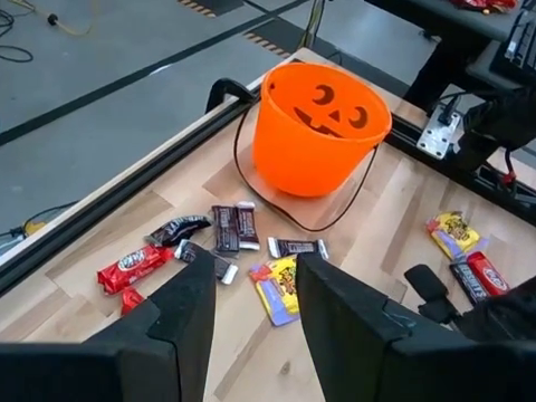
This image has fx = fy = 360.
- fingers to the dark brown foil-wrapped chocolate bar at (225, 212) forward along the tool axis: 0.358 m.
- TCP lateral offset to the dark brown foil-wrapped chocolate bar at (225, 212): 0.011 m to the left.
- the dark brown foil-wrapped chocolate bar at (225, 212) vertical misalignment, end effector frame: 0.121 m down.
